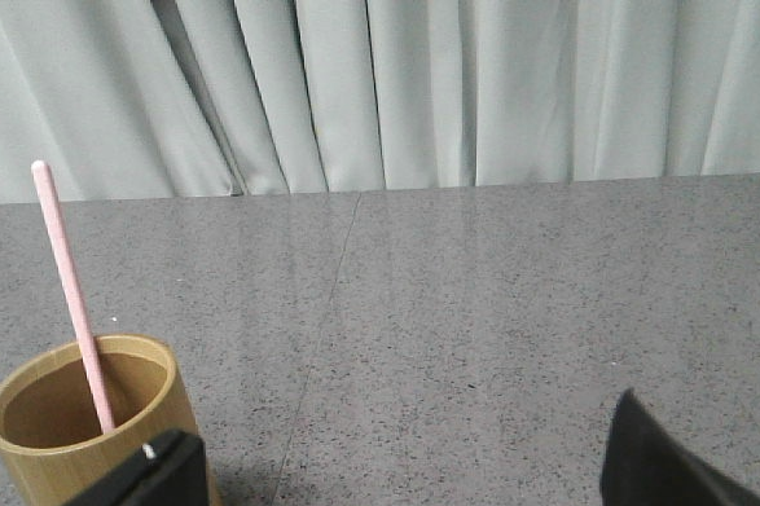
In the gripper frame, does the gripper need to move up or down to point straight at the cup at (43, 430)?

It's down in the gripper's frame.

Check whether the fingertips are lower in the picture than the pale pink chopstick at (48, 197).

Yes.

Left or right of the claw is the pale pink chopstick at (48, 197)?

I'd say left.

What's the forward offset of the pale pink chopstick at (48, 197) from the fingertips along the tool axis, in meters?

It's 0.202 m.

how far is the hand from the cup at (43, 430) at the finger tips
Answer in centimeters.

It measures 25.8 cm.

